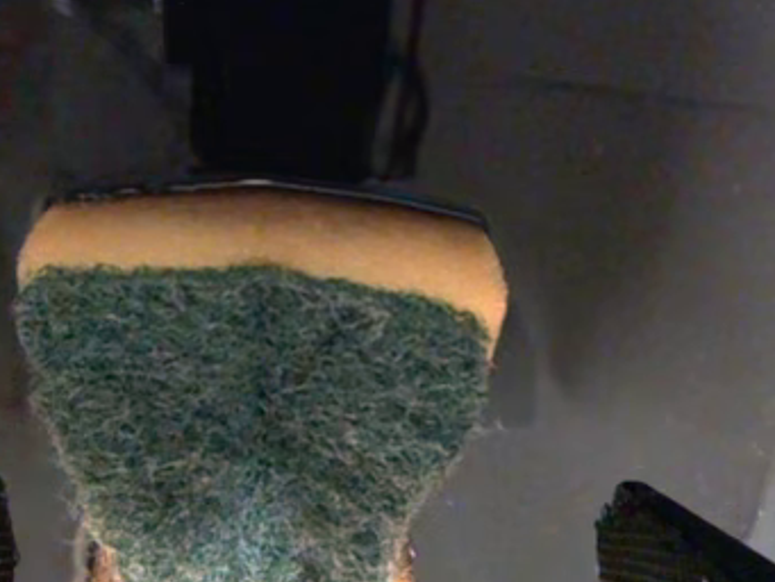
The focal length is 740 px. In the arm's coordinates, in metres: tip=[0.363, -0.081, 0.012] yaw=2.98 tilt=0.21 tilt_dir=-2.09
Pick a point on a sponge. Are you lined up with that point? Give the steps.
Sponge: at (260, 326)
Going straight down, the gripper lands at: (298, 518)
Offset right in the image: about -0.005 m
Offset up in the image: about 0.030 m
Image right, in the arm's axes = (cos(yaw), sin(yaw)) = (cos(2.98), sin(2.98)) = (-0.987, 0.161)
Image up, in the arm's axes = (-sin(yaw), cos(yaw)) = (-0.161, -0.987)
Move = offset right * image right + offset up * image up = -0.005 * (-0.987, 0.161) + 0.030 * (-0.161, -0.987) = (0.000, -0.030) m
Target = tip + move = (0.363, -0.081) + (0.000, -0.030) = (0.363, -0.111) m
Distance to move = sqrt(0.000^2 + (-0.030)^2) = 0.030 m
Lined up (within 0.02 m)? 0.030 >= 0.02, so no
